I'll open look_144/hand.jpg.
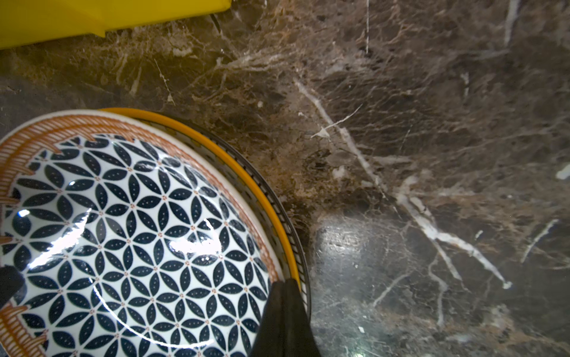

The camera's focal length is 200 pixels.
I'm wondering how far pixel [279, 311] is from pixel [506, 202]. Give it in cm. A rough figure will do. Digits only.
14
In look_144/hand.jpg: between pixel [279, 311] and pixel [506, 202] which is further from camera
pixel [506, 202]
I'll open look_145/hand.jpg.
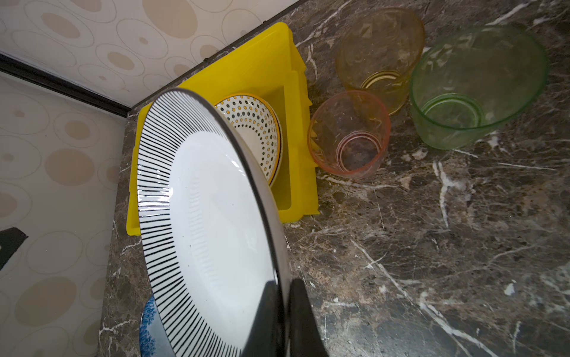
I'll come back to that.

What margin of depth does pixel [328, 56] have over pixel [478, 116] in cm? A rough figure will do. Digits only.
11
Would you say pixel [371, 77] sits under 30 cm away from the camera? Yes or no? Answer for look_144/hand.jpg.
yes
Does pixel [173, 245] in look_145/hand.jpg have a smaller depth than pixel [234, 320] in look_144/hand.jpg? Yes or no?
no
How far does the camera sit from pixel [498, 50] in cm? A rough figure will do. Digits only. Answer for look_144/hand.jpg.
10
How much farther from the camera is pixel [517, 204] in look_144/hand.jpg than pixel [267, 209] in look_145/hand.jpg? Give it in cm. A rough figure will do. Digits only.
3
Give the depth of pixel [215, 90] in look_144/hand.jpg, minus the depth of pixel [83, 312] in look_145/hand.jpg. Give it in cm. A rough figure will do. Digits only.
-43
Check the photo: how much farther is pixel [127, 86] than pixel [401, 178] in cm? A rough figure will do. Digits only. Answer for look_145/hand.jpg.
38
